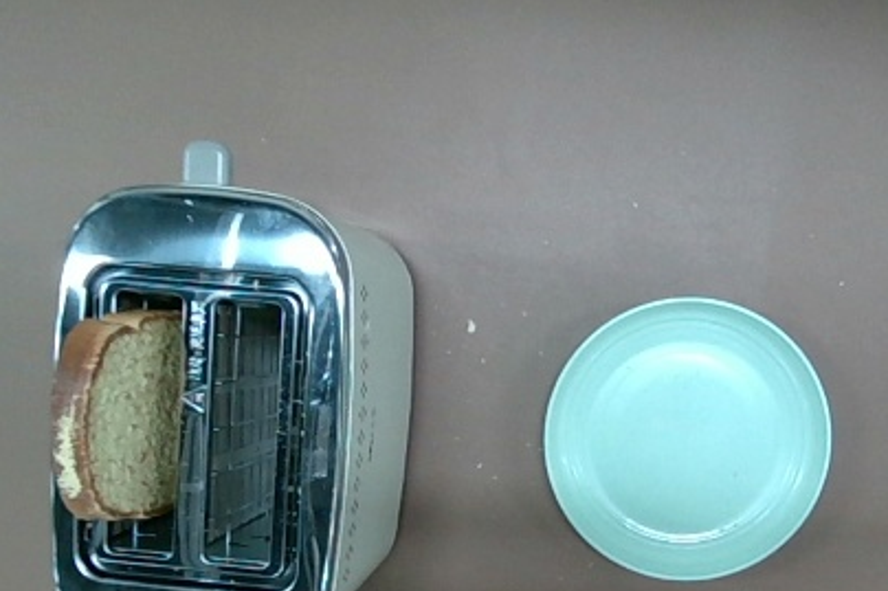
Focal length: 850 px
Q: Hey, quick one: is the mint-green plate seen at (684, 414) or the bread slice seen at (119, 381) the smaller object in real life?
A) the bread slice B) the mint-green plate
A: A
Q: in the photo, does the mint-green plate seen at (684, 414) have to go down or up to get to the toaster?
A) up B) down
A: A
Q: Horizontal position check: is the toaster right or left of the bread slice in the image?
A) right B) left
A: A
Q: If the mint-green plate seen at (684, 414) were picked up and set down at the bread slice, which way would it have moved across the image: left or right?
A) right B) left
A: B
